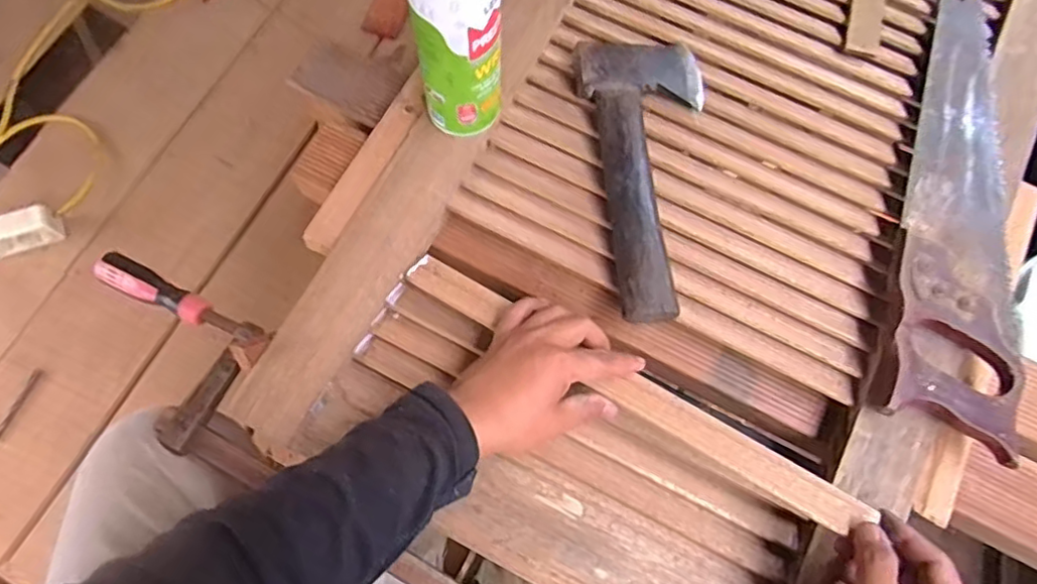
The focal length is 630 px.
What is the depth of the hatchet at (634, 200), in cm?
55.0
